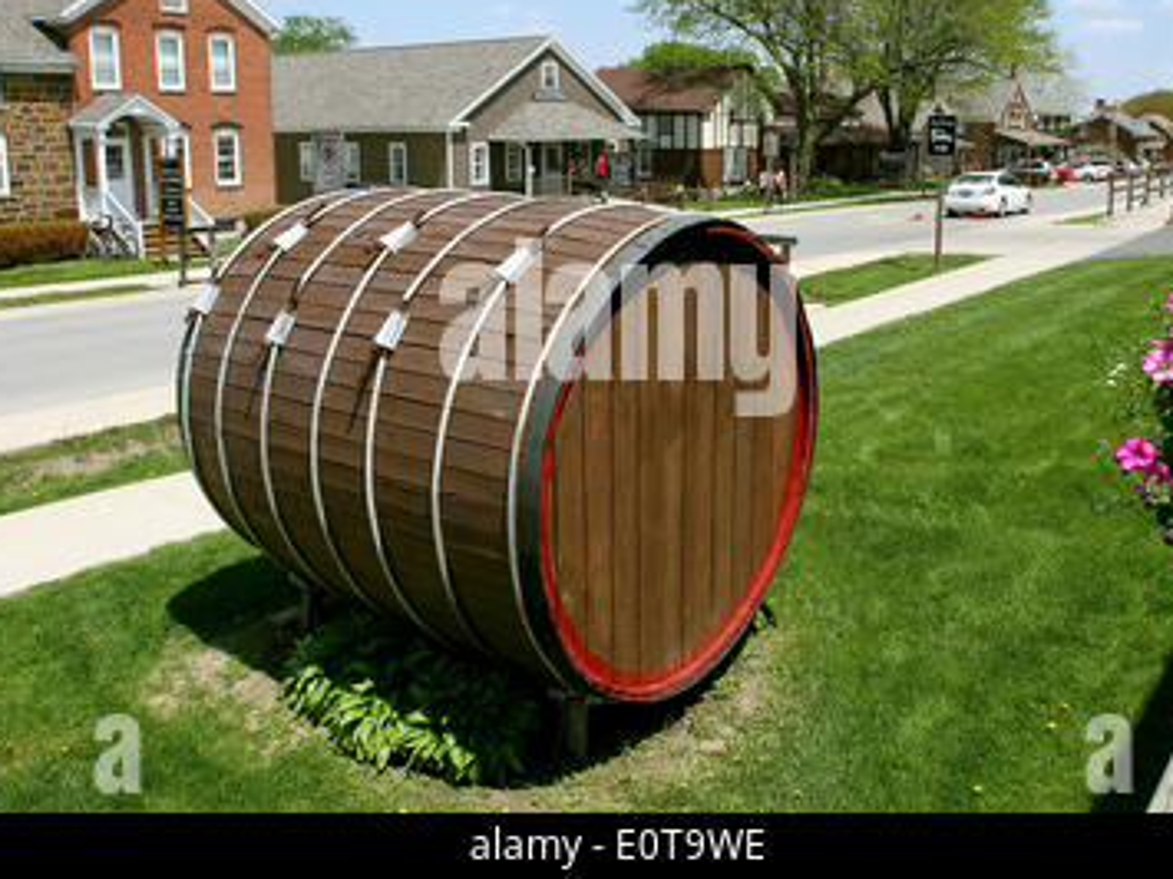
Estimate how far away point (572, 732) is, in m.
5.36
